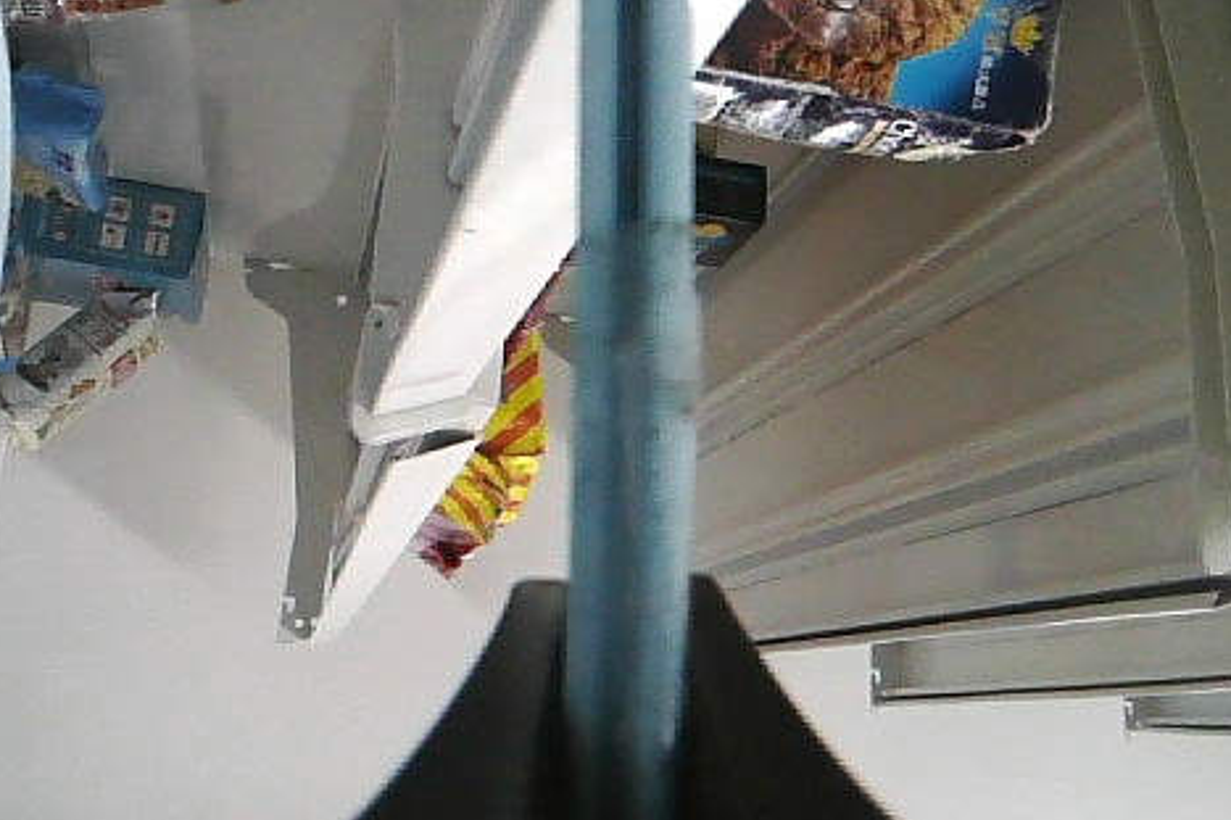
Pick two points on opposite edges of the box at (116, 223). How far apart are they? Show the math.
Physical size ≈ 9.1 cm
Edge pixels: (108, 285), (122, 181)
Size in pixels = √((122 − 108)² + (285 − 181)²) = 105 px
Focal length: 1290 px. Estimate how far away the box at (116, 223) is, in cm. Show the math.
Distance from the camera = focal length × physical size / size in pixels = 1290 × 9.1 / 105 = 111.8 cm
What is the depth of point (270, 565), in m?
1.370
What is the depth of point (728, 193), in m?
0.743
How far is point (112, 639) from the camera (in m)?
1.314
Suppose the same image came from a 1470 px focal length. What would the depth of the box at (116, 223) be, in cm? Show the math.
Distance from the camera = focal length × physical size / size in pixels = 1470 × 9.1 / 105 = 127.4 cm
